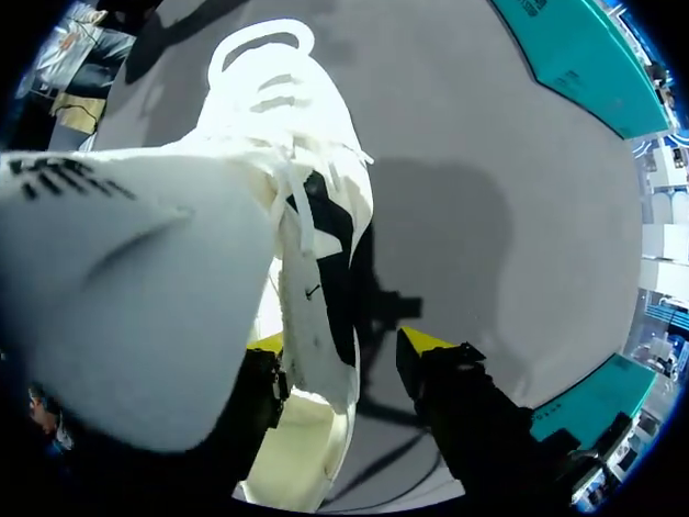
Input: distance camera the spot at column 438, row 307
No need to be exact. Tell me briefly.
Output: Its depth is about 17 cm.
Input: how far away is the spot at column 460, row 256 from the camera in this shot
No need to be exact. Tell me briefly.
Output: The spot at column 460, row 256 sits about 16 cm away.
Input: How far would I have to move to get from the spot at column 548, row 235 to the spot at column 380, row 244 in a straight line? No need to be exact. Tell me briefly.
Output: It comes to 17 cm.
Input: What distance separates the spot at column 460, row 256 from the spot at column 380, row 96? No need to be exact. Tell me briefly.
Output: Around 14 cm, point to point.
Input: Tell me how far into the scene the spot at column 526, row 172 sits, measured from the camera. No need to be exact. Tell me briefly.
Output: Roughly 15 cm.
Input: Determine whether the spot at column 380, row 244 is positioned at a distance of less than 8 cm from the camera. Write 1 for yes and 0 for no.
Output: 0
Input: What is the distance between the camera and the spot at column 380, row 96? No need to be exact. Tell me briefly.
Output: About 15 cm from the camera.
